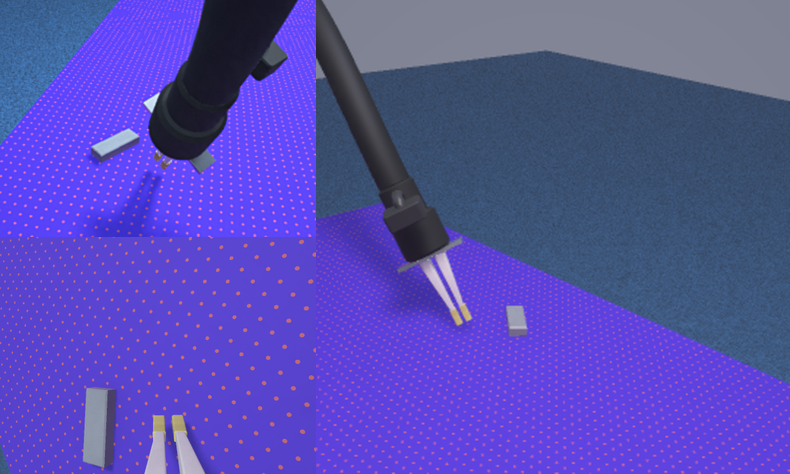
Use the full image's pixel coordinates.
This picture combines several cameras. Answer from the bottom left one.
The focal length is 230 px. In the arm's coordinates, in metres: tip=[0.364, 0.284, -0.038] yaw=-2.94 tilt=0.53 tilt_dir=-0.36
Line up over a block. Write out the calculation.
Block: at (99, 426)
Where the gripper would land: (176, 415)
Offset right in the picture ≈ -0.066 m
Offset up in the picture ≈ -0.013 m
Picture right, in the arm's axes = (cos(yaw), sin(yaw)) = (cos(-2.94), sin(-2.94)) = (-0.980, -0.200)
Picture up, in the arm's axes = (-sin(yaw), cos(yaw)) = (0.200, -0.980)
Move = offset right · picture right + offset up · picture up = -0.066 · (-0.980, -0.200) + (-0.013) · (0.200, -0.980) = (0.062, 0.026) m
Goal = tip + move = (0.364, 0.284) + (0.062, 0.026) = (0.426, 0.310) m
Length of the move = √(0.062² + 0.026²) = 0.067 m
Lined up before moving (within 0.02 m)? 0.067 ≥ 0.02, so no
